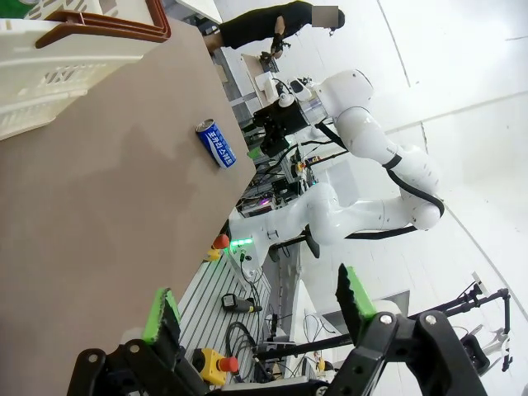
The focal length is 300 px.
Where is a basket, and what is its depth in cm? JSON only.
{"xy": [67, 58], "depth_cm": 16.4}
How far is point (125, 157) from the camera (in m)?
0.450
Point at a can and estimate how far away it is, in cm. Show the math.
Pixel: (216, 143)
Opposite edges: (201, 122), (231, 166)
Span in pixels = √((231 - 201)² + (166 - 122)²) = 53 px
Physical span ≈ 14.2 cm
Depth = focal length · physical span / span in pixels = 300 · 14.2 / 53 = 80.4 cm
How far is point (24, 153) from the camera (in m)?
0.265
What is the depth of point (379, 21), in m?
3.499
